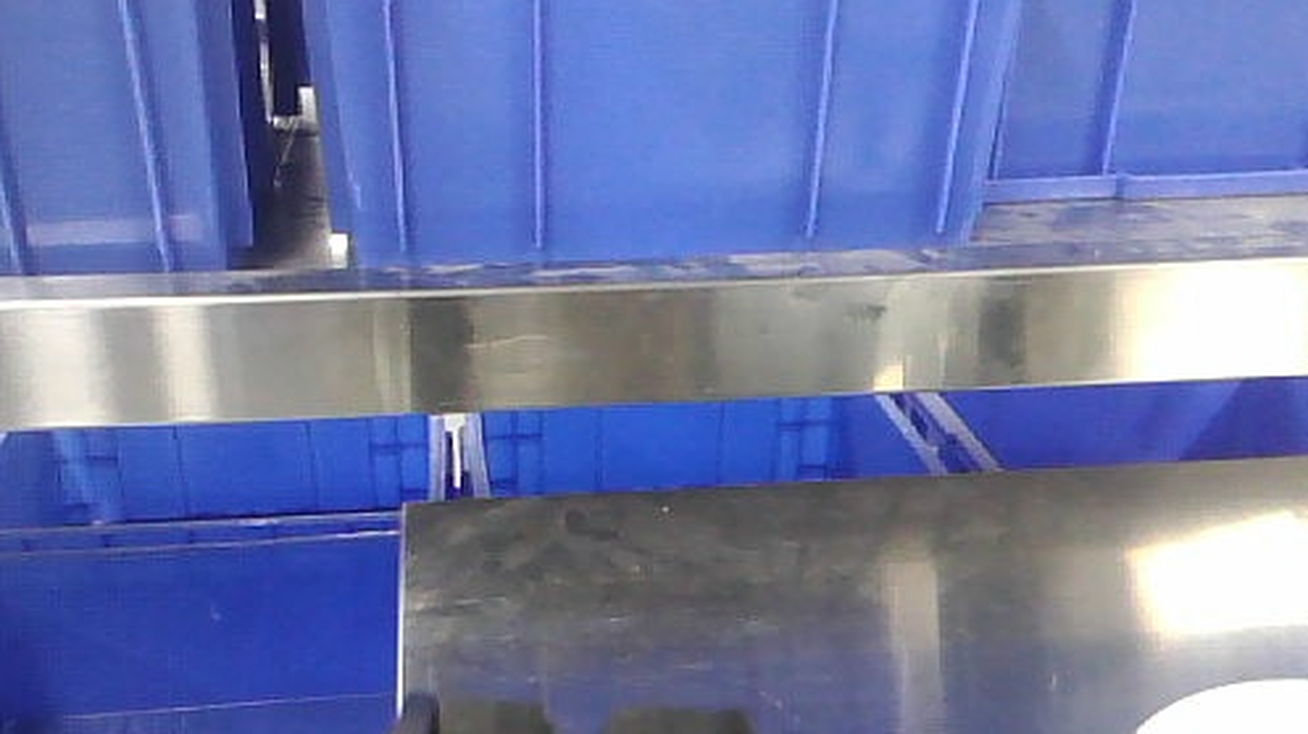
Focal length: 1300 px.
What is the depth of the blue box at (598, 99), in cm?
61.1
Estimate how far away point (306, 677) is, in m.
1.173
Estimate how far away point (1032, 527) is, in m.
0.586
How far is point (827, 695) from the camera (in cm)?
48.2
